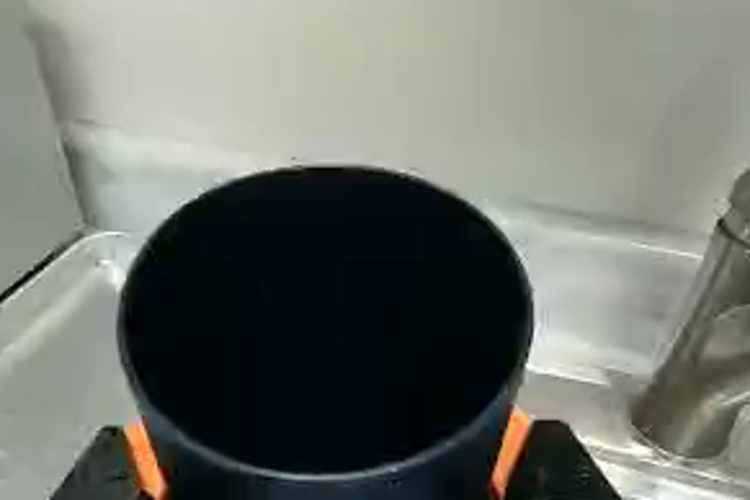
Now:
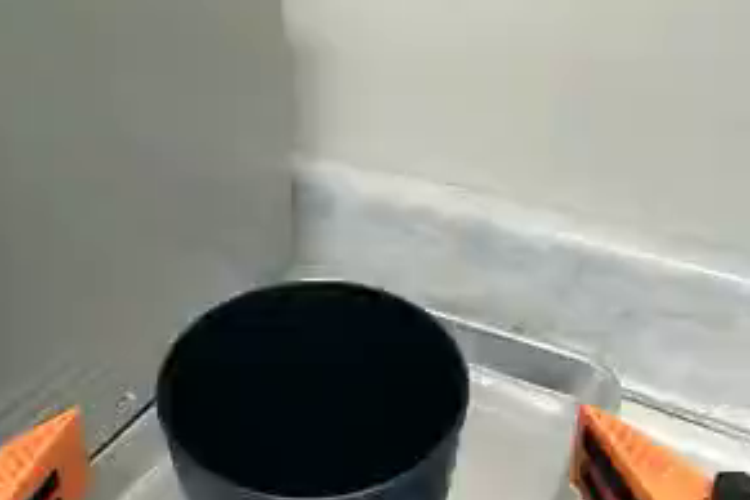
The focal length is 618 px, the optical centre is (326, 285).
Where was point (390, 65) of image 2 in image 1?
[140, 46]
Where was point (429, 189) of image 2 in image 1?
[189, 149]
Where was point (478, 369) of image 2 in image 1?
hidden
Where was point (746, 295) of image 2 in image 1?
hidden
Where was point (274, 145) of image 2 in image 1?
[39, 120]
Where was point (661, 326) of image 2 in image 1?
hidden
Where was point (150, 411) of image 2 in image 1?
out of view
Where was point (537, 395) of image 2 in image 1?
hidden
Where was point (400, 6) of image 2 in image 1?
out of view
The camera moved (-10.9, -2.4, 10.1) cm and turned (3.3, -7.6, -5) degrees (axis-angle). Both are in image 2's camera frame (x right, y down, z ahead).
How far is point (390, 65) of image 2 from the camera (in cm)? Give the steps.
In image 1: (140, 46)
Lens distortion: small
Without the rotation = (140, 46) rotated by (-3.3, 7.6, 5) degrees = (248, 81)
Disparity in x = 248 - 390 = -142 px
Pixels from centre = 248 - 326 = -78 px
Depth = (focal length · move right - pixels from centre · move ahead) / disparity = (618 · (-10.9) - (-78) · 10.1) / (-142) = (-6736.2 - (-787.8)) / (-142) = -5948.4 / (-142) = 41.9 cm
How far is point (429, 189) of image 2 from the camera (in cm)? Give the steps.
In image 1: (189, 149)
Lens distortion: small
Without the rotation = (189, 149) rotated by (-3.3, 7.6, 5) degrees = (284, 181)
Disparity in x = 284 - 429 = -145 px
Pixels from centre = 284 - 326 = -42 px
Depth = (focal length · move right - pixels from centre · move ahead) / disparity = (618 · (-10.9) - (-42) · 10.1) / (-145) = (-6736.2 - (-424.2)) / (-145) = -6312 / (-145) = 43.5 cm
